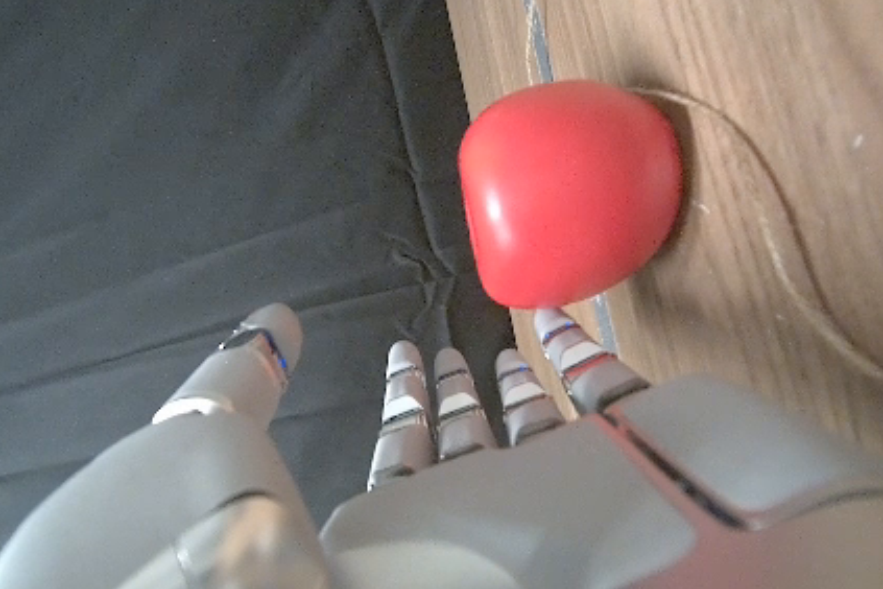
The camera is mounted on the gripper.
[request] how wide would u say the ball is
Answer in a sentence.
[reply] I'd estimate 0.070 metres.
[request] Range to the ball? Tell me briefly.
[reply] About 0.141 metres.
